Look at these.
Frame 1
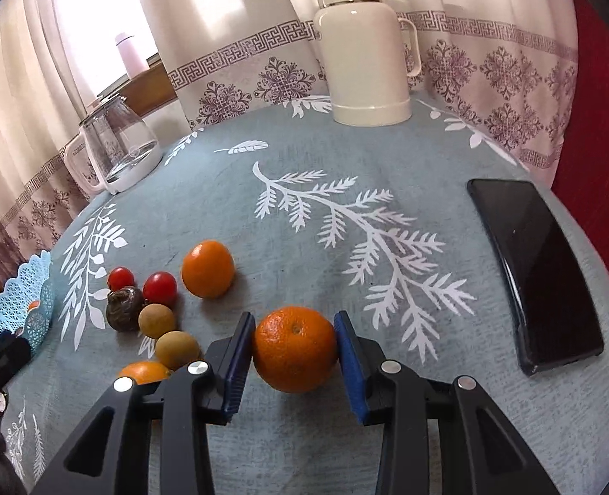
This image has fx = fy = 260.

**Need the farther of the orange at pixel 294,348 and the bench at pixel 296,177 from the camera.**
the bench

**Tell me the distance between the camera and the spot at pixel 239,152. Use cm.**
~34.4 centimetres

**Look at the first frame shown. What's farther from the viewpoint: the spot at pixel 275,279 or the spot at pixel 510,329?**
the spot at pixel 275,279

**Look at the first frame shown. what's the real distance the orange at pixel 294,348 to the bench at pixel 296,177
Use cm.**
~19.4 centimetres

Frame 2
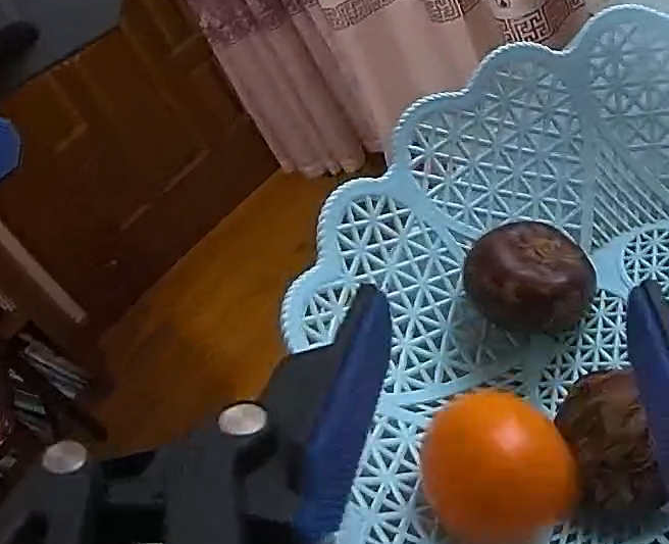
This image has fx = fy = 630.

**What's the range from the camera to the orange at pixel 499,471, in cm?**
~12.9 centimetres

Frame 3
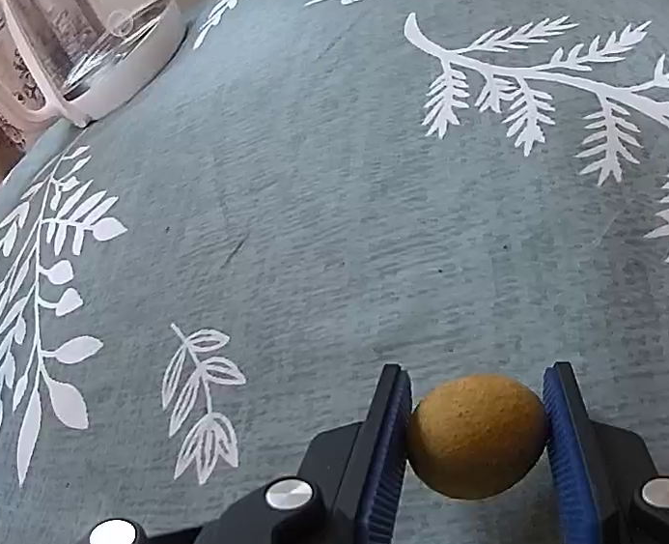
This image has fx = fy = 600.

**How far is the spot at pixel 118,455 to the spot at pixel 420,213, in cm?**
~14.3 centimetres

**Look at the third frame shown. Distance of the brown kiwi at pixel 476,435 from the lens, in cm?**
~10.4 centimetres

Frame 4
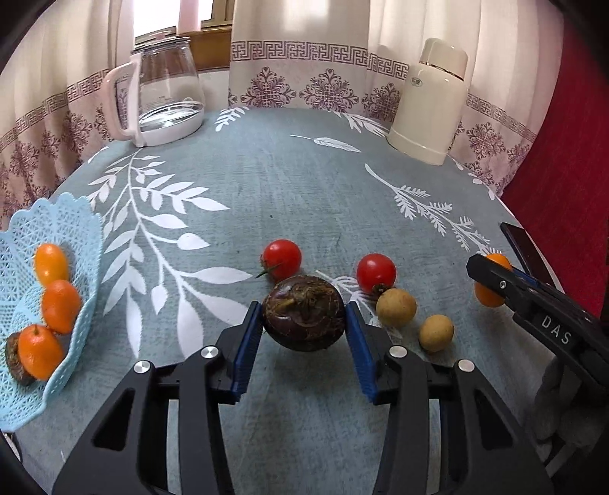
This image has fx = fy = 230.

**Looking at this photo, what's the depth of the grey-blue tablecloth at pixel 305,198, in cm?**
~23.2 centimetres

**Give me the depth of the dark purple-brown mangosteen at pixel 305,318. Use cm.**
~10.3 centimetres

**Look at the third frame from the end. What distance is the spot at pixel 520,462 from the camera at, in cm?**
~12.9 centimetres

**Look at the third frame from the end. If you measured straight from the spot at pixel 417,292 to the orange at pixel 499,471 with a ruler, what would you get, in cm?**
~8.3 centimetres

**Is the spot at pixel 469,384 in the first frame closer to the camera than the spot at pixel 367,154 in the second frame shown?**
yep

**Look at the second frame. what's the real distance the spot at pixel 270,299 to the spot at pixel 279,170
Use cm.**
~50.1 centimetres

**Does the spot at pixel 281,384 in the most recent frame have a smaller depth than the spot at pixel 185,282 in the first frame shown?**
yep

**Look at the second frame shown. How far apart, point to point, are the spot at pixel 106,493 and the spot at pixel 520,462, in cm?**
~8.6 centimetres

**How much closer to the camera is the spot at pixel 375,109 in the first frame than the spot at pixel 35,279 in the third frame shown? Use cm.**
5.1 centimetres

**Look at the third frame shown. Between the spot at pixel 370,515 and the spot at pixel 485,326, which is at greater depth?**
the spot at pixel 485,326

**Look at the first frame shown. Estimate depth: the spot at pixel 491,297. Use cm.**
~12.3 centimetres

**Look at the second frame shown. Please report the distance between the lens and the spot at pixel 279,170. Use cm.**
~186.8 centimetres

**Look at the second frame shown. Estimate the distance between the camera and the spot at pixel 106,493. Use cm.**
~8.3 centimetres

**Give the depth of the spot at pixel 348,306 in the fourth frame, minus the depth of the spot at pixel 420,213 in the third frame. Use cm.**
-8.3 centimetres

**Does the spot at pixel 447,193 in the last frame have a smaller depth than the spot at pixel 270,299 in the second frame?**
yep

